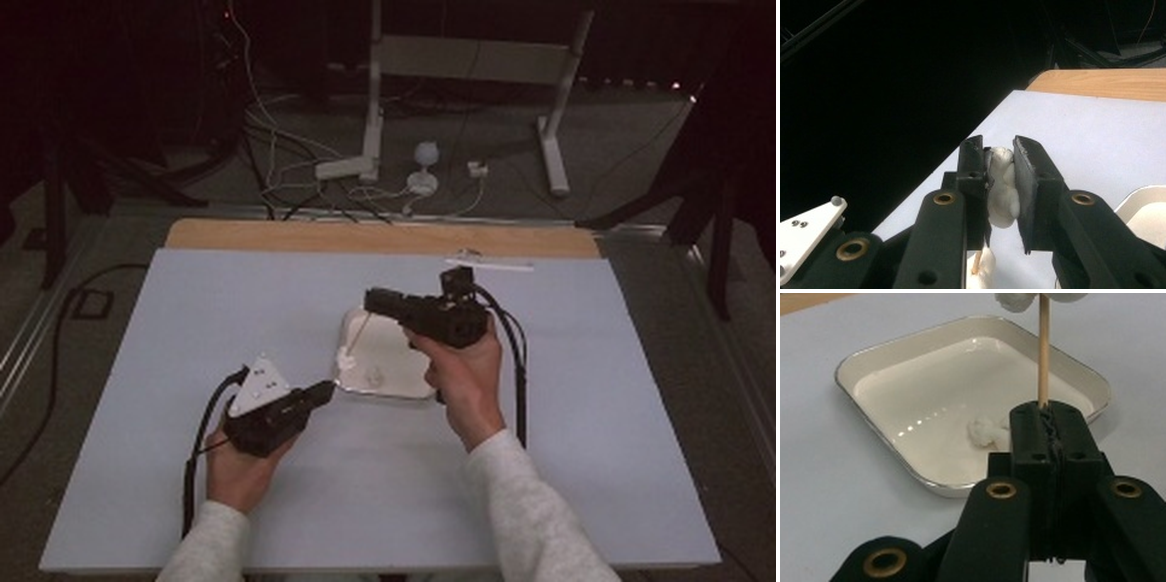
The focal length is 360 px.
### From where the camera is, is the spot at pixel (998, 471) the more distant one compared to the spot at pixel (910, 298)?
no

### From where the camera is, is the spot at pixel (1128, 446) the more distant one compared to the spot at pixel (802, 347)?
no

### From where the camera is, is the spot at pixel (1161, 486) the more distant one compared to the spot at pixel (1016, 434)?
yes

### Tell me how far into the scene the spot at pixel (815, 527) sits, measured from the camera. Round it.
19 cm

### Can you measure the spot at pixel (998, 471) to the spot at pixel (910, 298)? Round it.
34 cm

